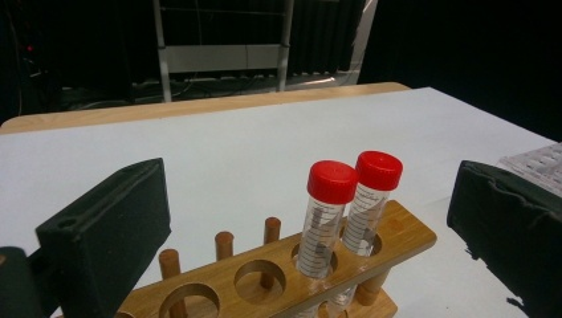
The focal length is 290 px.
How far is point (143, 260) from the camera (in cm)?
7.2
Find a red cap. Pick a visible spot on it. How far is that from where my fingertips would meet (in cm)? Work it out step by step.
Where the fingertips would meet: at (305, 178), depth ≈ 11.4 cm
Red cap: at (333, 176), depth ≈ 11.8 cm
Ahead = object depth - fingertip depth = 11.8 - 11.4 = 0.4 cm
Right of the fingertips ≈ 1.2 cm
Down from the fingertips ≈ 0.0 cm
Straight-line distance = √(ahead² + right² + down²) = √(0.4² + 1.2² + 0.0²) = 1.3 cm
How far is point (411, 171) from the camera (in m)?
0.374
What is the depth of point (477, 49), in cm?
101.2
